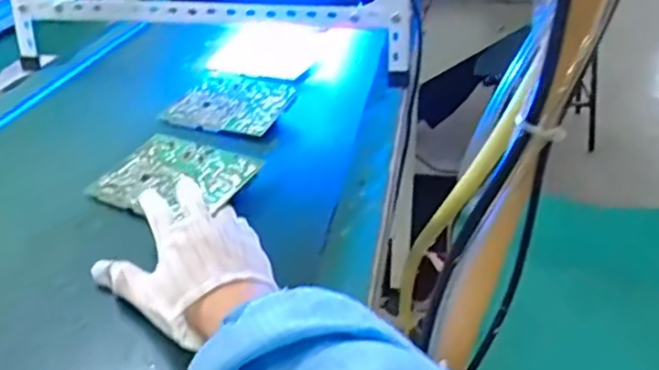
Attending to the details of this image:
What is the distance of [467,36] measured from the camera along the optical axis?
1.294m

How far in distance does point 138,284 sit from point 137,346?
0.047m

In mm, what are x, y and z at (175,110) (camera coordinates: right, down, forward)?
(-175, -85, 776)

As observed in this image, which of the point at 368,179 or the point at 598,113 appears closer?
the point at 368,179

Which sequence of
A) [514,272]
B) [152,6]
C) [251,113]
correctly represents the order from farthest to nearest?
[152,6], [251,113], [514,272]

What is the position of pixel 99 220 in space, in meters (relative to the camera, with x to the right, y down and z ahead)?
(-0.192, 0.029, 0.569)

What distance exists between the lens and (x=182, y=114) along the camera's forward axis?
0.769 meters

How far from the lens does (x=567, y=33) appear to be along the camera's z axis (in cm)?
28.8

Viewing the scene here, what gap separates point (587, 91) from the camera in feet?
7.762

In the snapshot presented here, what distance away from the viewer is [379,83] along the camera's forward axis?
0.828 metres

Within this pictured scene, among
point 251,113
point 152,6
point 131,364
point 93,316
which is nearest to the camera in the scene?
point 131,364

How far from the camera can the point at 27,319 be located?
18.66 inches

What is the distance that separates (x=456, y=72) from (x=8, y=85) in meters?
0.860

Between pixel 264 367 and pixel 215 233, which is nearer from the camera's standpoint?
pixel 264 367

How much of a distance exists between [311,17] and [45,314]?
485 mm

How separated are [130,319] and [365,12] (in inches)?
19.46

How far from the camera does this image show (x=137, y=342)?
0.447 m

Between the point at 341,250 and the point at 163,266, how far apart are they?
140 mm

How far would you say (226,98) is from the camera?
2.571 feet

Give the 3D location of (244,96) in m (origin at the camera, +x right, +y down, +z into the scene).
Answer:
(-0.097, -0.101, 0.783)

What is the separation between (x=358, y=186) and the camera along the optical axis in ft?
1.995

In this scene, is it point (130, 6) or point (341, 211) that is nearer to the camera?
point (341, 211)
